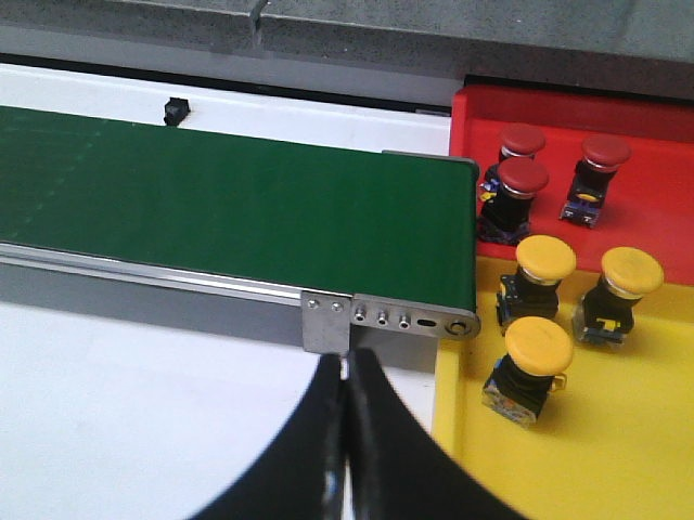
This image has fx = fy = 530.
i need the depth for point (666, 186)
I need it in centimeters.
=> 51.7 cm
which is nearer, point (275, 285) or point (599, 64)
=> point (275, 285)
Please tell me the depth of point (682, 262) as seen from the camera. I need it in centimeters.
=> 44.9 cm
For point (583, 39) and point (637, 453), whose distance to the camera is larger?
=> point (583, 39)
If I'm looking through this camera, how far away is point (576, 454) in centimeters?
=> 33.7 cm
If you measured straight from point (576, 454) to point (637, 453) with a ruler, what would you get in centimeters?
=> 3.9 cm
